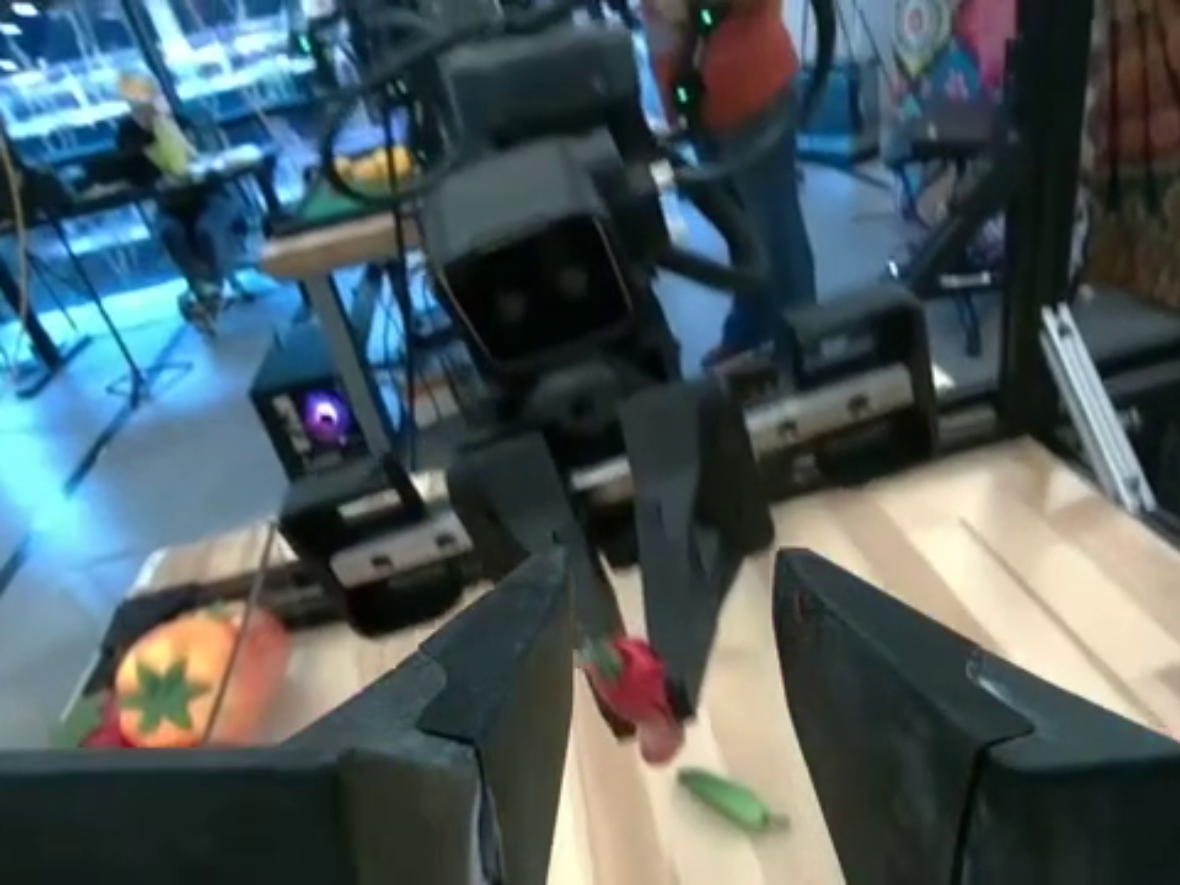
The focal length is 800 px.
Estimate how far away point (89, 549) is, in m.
2.501
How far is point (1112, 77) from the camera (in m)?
2.338
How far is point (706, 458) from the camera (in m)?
0.199
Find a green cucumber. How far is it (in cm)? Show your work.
Location: (726, 797)
Opposite edges: (687, 768), (773, 829)
Apparent span = √((773 - 687)² + (829 - 768)²) = 105 px
Physical span ≈ 5.2 cm
Depth = focal length · physical span / apparent span = 800 · 5.2 / 105 = 39.6 cm
